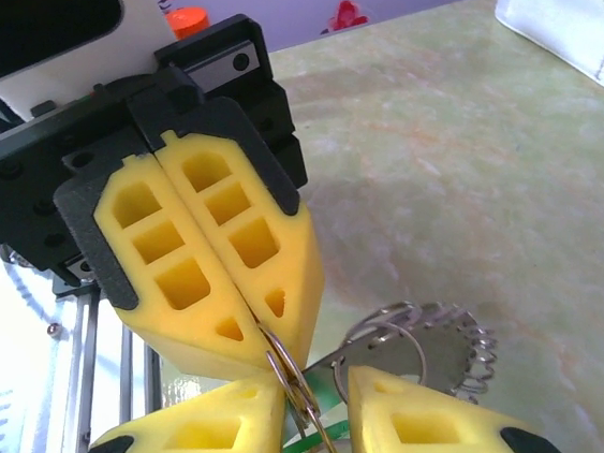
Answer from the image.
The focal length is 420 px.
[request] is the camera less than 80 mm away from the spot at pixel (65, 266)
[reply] no
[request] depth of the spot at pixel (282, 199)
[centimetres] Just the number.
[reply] 10.5
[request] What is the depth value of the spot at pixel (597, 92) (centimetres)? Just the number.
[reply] 42.8
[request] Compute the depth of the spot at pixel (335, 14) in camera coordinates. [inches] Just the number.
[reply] 26.0
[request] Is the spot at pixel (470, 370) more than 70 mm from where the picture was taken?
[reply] yes
